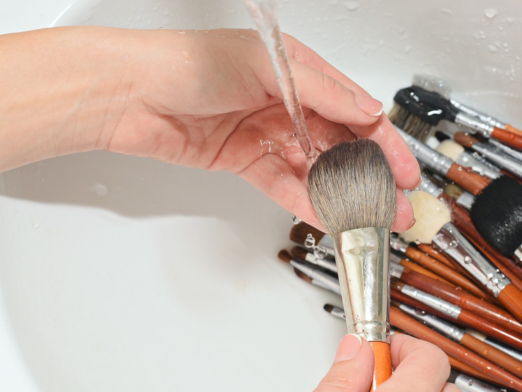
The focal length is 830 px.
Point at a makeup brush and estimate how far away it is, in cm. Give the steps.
Pixel: (359, 235)
Opposite edges: (347, 143), (378, 383)
Size in pixels = sqrt((378 - 347)^2 + (383 - 143)^2) = 242 px
Physical size ≈ 10.6 cm
Distance from the camera = focal length * physical size / size in pixels = 830 * 10.6 / 242 = 36.4 cm
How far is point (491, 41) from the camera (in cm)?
48.4
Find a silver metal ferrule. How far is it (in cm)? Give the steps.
Pixel: (365, 280)
Opposite edges: (359, 229), (371, 340)
Size in pixels = sqrt((371 - 359)^2 + (340 - 229)^2) = 112 px
Physical size ≈ 4.9 cm
Distance from the camera = focal length * physical size / size in pixels = 830 * 4.9 / 112 = 36.3 cm
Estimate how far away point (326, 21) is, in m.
0.505
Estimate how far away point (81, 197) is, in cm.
43.0
